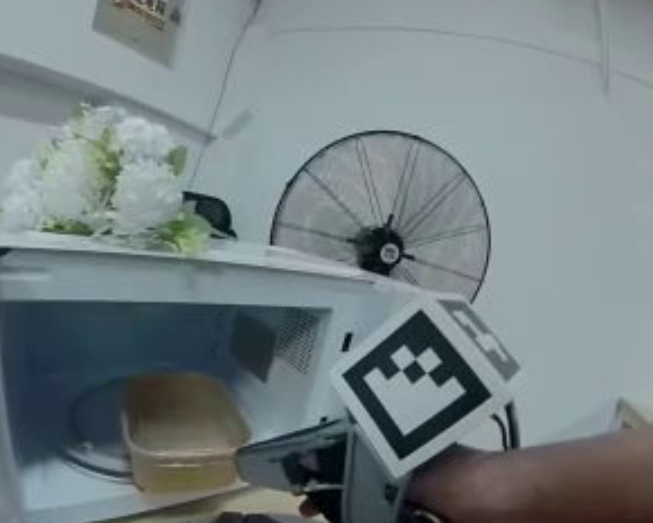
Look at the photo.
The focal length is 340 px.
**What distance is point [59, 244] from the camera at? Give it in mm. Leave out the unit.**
168

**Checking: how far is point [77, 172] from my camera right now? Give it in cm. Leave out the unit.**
19.9

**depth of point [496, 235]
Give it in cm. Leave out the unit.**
155.8

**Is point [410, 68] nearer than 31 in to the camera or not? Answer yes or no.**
No

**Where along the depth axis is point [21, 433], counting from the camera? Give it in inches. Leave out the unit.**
8.9

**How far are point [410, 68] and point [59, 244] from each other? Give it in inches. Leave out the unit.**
71.9

